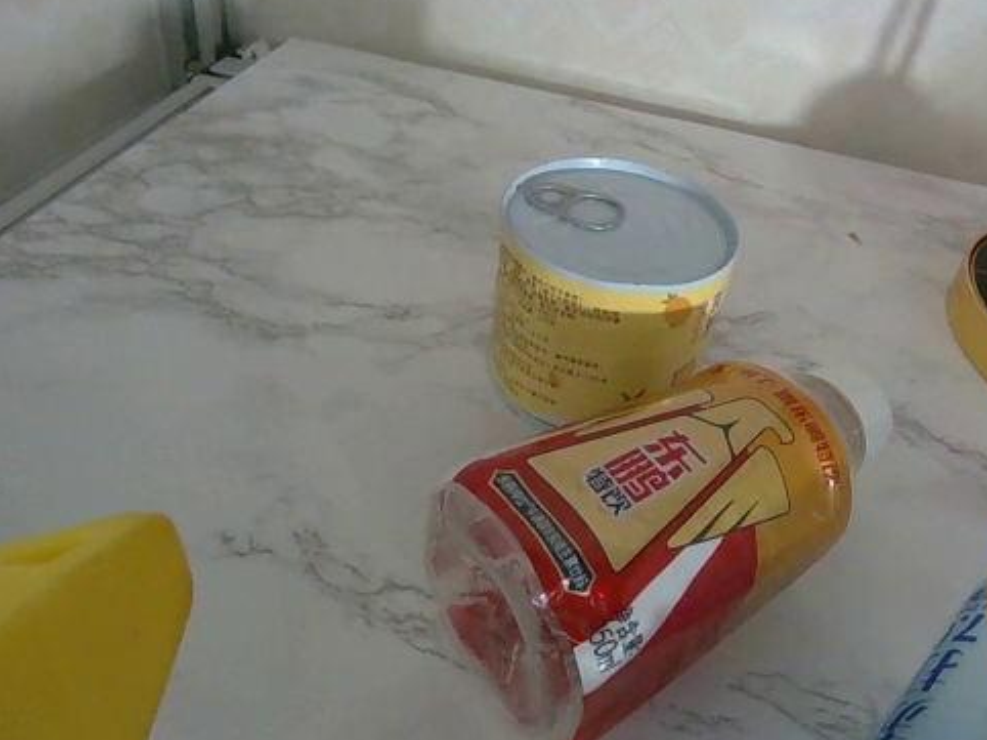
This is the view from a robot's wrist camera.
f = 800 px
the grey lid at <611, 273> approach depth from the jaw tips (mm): 135
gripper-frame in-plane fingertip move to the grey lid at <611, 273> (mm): 5 right, 30 down
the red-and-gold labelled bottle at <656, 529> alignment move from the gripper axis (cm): 1.4 right, 4.8 down
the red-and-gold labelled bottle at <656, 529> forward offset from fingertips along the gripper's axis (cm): 5.3
